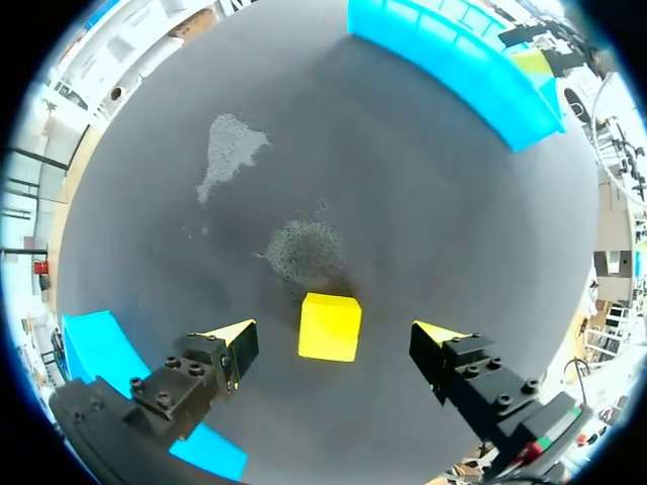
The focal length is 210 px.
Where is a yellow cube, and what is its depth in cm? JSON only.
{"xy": [331, 318], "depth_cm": 10.1}
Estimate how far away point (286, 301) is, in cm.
13.1
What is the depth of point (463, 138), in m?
0.139
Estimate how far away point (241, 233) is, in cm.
13.1
